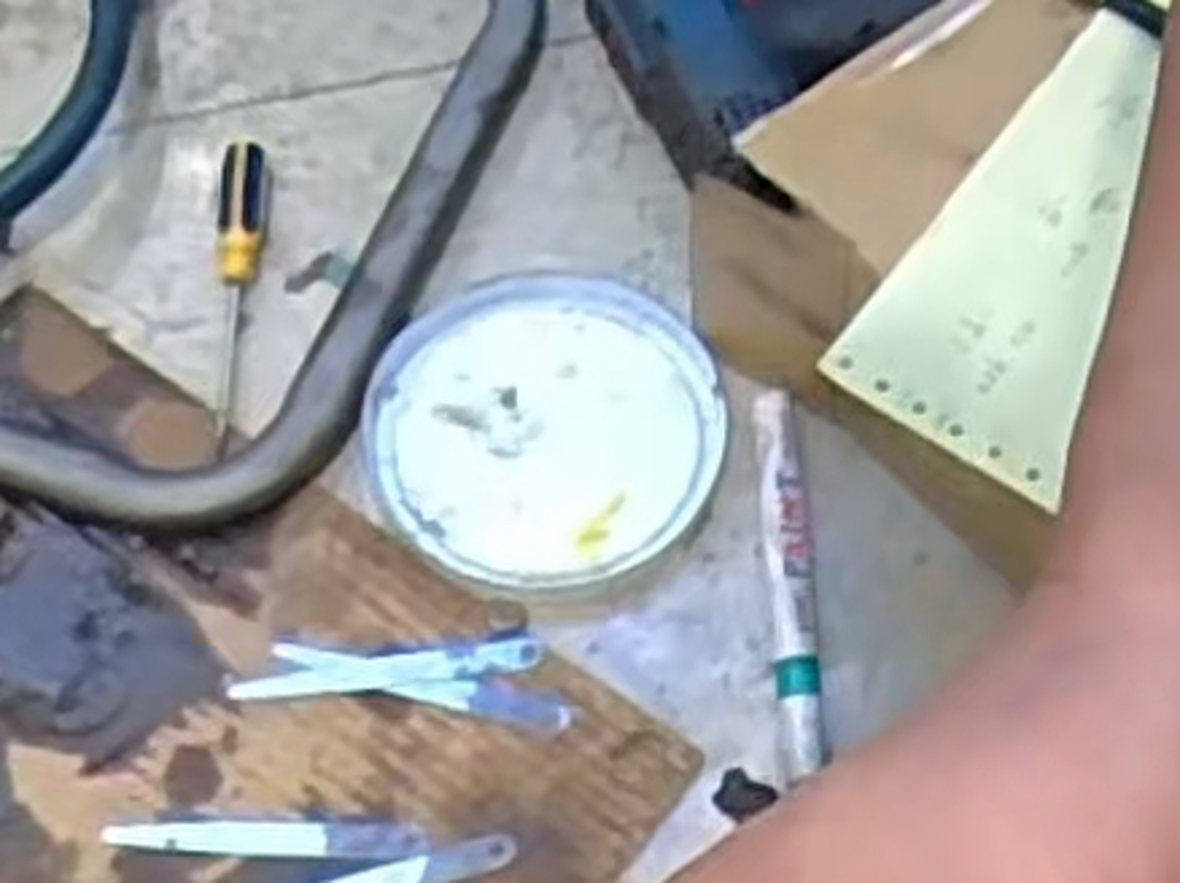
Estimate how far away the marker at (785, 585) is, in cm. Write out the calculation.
Opposite edges: (778, 390), (804, 778)
True span across the view ~ 13.1 cm
Span in pixels = sqrt((804 - 778)**2 + (778 - 390)**2) = 389 px
Focal length ~ 1880 px
Distance = focal length * true span / span in pixels = 1880 * 13.1 / 389 = 63.3 cm
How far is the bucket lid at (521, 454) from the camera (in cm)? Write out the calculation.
Opposite edges: (358, 434), (728, 434)
True span across the view ~ 12.9 cm
Span in pixels = 728 - 358 = 370 px
Distance = focal length * true span / span in pixels = 1880 * 12.9 / 370 = 65.5 cm
